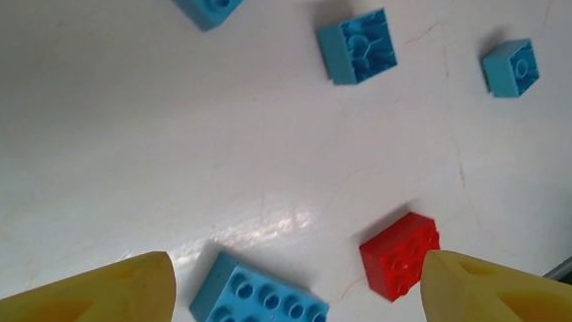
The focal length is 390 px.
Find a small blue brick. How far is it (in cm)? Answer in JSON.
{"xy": [510, 67], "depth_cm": 26.6}
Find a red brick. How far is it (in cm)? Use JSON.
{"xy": [400, 254], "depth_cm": 22.9}
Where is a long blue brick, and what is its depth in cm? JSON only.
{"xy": [261, 306], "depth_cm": 18.4}
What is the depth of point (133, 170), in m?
0.168
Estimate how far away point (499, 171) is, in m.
0.307
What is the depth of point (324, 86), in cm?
21.6
